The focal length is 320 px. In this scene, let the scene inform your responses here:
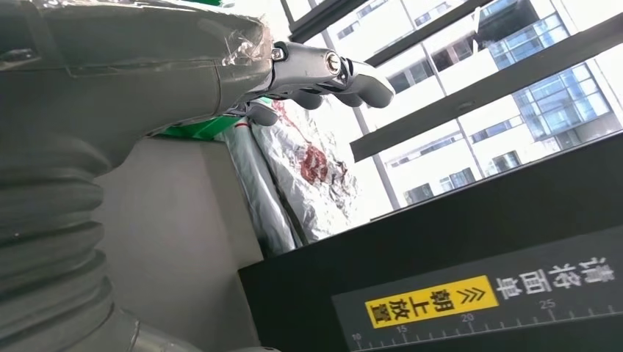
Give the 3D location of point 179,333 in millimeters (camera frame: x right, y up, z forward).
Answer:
(-102, -118, 238)

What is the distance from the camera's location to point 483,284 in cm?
21.5

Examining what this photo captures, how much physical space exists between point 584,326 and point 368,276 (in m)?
0.137

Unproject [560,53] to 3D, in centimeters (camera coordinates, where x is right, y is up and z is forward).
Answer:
(148.0, 74.7, 187.5)

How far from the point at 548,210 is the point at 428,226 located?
0.245 ft

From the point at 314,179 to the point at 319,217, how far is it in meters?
0.061

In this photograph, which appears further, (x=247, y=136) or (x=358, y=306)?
(x=247, y=136)

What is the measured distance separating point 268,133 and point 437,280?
0.264m

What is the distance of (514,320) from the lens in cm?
20.7

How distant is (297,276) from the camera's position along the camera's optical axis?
0.286 m

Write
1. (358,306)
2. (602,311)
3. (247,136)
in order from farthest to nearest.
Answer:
(247,136) → (358,306) → (602,311)

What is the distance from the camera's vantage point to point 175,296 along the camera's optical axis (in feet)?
0.808

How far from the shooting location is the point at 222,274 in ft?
0.977

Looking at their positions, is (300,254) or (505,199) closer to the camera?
(505,199)

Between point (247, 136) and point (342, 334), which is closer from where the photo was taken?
point (342, 334)

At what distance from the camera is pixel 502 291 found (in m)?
0.210

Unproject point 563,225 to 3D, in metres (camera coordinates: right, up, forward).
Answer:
(0.156, -0.030, 0.195)

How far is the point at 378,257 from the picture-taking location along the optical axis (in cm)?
25.1

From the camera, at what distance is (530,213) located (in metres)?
0.203

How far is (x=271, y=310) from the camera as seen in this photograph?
0.298 metres

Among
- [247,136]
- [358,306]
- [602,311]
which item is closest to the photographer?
[602,311]

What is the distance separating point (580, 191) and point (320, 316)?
0.689ft

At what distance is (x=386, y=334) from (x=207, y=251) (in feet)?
0.560
